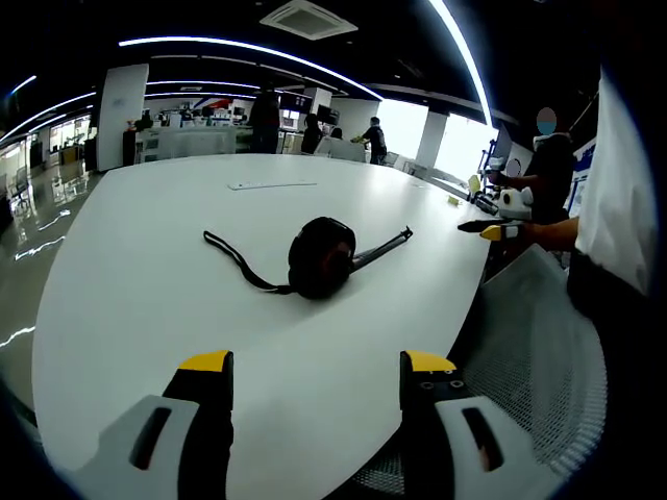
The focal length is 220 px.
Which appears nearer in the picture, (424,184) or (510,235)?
(510,235)

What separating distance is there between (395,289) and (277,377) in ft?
0.694

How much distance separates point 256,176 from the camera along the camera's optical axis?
0.673 m

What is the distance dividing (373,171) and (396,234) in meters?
0.986

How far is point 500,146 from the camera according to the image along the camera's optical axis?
135.8cm

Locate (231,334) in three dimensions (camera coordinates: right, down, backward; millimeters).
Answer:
(-91, 77, -188)

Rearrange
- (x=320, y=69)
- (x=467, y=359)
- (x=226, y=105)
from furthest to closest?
(x=226, y=105) > (x=320, y=69) > (x=467, y=359)

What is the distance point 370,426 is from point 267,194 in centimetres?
53.5

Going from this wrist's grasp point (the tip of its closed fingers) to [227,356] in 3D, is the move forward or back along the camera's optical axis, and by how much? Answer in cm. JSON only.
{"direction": "back", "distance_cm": 2.2}

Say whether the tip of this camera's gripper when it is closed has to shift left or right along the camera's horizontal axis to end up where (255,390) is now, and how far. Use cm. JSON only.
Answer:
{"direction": "left", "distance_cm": 6.2}

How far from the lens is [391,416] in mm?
148

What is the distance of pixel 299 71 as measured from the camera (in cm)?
451.2

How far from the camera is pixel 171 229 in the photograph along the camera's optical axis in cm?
30.8

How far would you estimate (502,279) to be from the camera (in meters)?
0.317

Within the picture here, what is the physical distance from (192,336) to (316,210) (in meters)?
0.390

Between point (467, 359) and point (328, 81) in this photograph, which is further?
point (328, 81)

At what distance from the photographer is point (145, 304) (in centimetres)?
17.7

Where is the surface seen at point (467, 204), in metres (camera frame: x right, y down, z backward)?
(1.078, -0.384, -1.397)

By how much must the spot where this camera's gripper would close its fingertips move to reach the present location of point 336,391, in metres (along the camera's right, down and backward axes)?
(0.005, 0.060, -0.049)

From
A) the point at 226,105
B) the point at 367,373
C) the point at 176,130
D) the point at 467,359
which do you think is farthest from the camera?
the point at 226,105

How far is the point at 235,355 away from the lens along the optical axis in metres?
0.170

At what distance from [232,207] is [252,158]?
66.1 cm

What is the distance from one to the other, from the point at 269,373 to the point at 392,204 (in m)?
0.677

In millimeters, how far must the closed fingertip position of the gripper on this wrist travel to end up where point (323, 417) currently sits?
76

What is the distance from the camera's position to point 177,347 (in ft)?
0.511

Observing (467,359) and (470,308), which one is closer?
(467,359)

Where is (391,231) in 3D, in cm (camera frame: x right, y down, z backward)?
(15.2, -5.4, -49.6)
